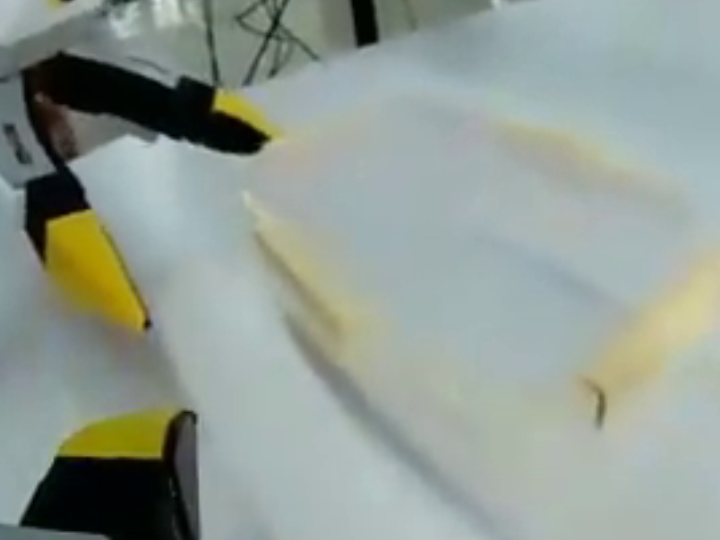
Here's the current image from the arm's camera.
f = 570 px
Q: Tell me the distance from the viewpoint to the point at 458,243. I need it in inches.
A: It's 11.4 in away.
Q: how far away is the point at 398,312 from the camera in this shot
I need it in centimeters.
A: Estimated at 25.9 cm.
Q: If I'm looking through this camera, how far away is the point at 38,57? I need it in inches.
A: Approximately 8.7 in.
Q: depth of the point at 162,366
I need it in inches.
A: I'd say 10.2 in.
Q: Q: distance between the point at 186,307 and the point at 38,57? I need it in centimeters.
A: The distance is about 14.4 cm.
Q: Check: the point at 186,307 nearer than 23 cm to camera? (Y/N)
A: N
